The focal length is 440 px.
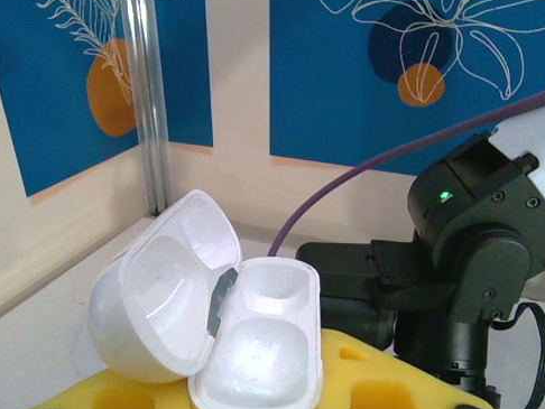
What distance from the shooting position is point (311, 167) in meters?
0.737

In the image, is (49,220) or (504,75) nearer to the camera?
(504,75)

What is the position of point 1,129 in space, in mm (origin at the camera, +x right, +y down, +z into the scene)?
(-354, -98, 553)

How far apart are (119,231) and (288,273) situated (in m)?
0.759

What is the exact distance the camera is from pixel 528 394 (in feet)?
1.532

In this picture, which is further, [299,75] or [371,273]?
[299,75]

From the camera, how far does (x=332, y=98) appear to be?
67.5 centimetres

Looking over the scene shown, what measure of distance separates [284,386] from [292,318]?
16mm

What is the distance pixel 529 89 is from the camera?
0.570 meters

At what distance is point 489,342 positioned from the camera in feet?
1.762

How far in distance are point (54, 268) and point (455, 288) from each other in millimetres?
621

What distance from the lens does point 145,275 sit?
0.070 m

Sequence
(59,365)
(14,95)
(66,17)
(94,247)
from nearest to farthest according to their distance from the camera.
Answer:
(59,365) → (14,95) → (66,17) → (94,247)

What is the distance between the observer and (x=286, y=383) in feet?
0.222

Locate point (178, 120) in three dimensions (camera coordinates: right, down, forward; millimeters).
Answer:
(-173, -156, 804)

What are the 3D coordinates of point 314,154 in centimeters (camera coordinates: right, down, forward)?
(6.8, -8.3, 72.5)

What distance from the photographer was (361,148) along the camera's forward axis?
68.9 centimetres

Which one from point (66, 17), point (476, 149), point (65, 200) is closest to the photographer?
point (476, 149)

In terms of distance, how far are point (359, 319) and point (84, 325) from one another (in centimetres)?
42.2

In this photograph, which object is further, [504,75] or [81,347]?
[504,75]

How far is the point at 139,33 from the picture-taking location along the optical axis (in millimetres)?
734

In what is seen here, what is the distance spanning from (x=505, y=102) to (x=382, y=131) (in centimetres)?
16.2

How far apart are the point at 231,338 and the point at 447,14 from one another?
2.002ft
